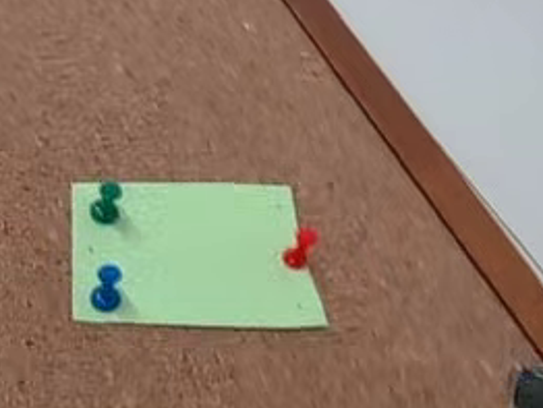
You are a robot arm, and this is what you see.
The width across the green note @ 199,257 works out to six centimetres.
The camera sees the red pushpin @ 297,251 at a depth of twenty-five centimetres.
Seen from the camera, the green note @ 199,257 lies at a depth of twenty-four centimetres.
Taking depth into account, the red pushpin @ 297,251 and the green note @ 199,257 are three centimetres apart.
